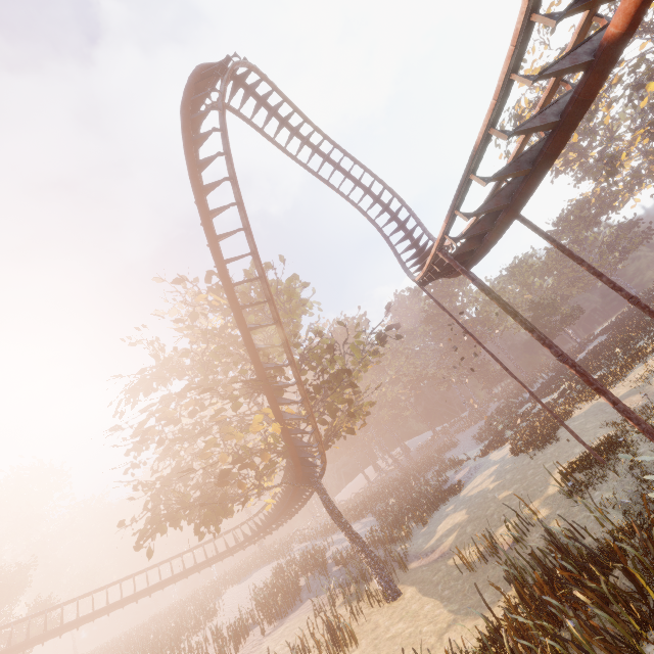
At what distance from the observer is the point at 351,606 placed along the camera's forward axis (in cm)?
1523

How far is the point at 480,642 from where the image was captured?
30.0ft

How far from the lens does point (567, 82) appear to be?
20.6 ft

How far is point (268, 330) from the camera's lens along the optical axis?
20797mm

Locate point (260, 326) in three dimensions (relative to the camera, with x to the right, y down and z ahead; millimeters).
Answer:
(-2589, -20, 12648)

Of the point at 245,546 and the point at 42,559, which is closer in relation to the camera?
the point at 245,546

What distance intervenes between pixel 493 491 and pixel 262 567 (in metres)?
31.8

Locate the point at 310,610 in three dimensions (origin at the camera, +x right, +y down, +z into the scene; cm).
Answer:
(-96, 1615, 1862)

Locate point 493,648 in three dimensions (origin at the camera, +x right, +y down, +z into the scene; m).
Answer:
(4.56, 8.82, 8.98)

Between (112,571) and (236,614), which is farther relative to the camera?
(112,571)

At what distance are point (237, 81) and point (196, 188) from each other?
314 inches

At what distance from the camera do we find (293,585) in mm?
23625

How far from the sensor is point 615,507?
10.9m

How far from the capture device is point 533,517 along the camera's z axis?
46.1ft

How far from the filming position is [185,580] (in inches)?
2840

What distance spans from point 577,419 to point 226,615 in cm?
3107

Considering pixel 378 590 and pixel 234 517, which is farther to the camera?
pixel 234 517

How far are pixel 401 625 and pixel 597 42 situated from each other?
58.7ft

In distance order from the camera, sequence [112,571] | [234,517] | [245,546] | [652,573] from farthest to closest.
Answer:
[112,571] → [234,517] → [245,546] → [652,573]

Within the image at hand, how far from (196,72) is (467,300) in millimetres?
68759

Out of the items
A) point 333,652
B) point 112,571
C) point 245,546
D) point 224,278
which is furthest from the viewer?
point 112,571

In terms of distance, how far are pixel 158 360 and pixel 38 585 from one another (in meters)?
64.9

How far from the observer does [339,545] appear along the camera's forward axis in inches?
1207
